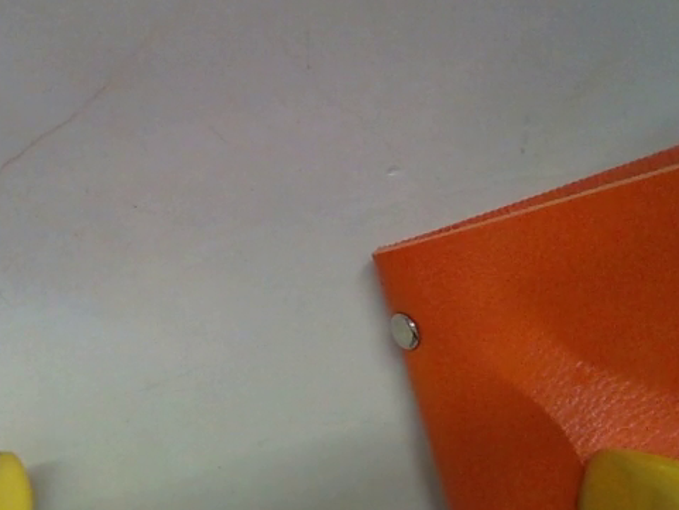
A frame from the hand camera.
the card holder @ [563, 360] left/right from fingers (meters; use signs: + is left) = -0.042
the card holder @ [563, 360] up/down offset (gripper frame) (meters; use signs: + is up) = 0.021
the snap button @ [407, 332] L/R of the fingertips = right
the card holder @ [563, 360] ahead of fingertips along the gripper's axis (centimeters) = 0.5
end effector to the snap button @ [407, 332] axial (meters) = 0.009
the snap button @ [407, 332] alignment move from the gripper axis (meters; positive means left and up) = -0.017, 0.024
